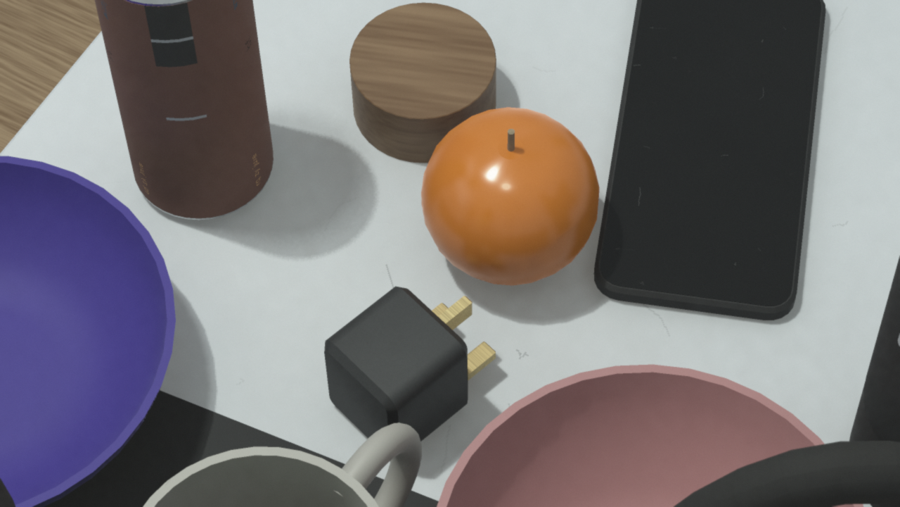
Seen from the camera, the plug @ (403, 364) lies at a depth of 30.5 inches.
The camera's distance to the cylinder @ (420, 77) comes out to 33.7 inches.
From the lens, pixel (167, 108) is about 31.3 inches away.
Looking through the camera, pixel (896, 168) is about 34.1 inches away.
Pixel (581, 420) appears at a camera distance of 30.3 inches.
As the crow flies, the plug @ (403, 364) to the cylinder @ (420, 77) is 5.2 inches.
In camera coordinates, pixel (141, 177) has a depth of 33.3 inches.
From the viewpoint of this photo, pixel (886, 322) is 28.4 inches away.
